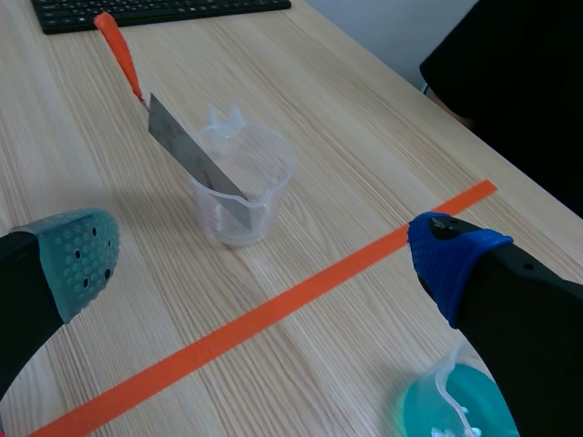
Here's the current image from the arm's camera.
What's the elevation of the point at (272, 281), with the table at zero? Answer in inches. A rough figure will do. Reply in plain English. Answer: It's 0 inches up.
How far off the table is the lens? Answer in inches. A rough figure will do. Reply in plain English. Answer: It's 12 inches up.
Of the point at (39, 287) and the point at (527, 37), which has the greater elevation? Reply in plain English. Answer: It's the point at (39, 287).
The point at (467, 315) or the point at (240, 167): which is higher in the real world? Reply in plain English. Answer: The point at (467, 315) is higher.
